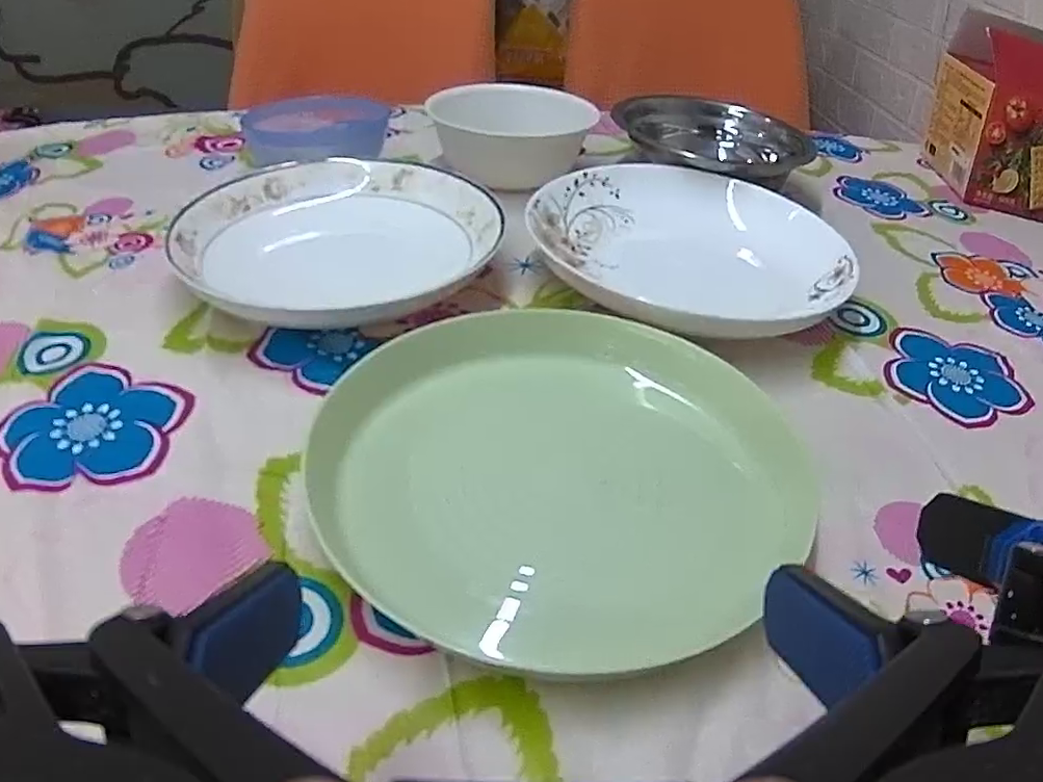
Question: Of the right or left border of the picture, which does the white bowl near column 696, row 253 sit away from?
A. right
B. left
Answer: B

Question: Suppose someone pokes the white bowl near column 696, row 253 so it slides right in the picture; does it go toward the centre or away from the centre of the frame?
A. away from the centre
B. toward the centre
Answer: A

